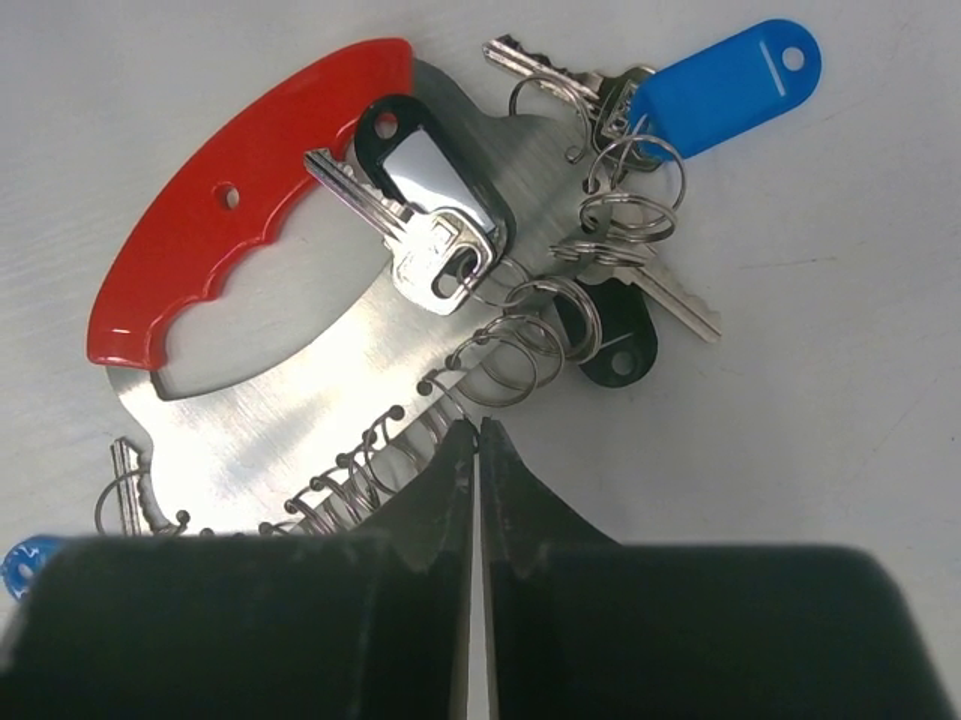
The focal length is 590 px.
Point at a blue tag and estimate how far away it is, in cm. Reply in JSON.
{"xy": [759, 74], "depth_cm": 15.1}
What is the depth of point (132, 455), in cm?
16.2
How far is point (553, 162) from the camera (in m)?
0.144
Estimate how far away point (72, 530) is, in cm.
16.9
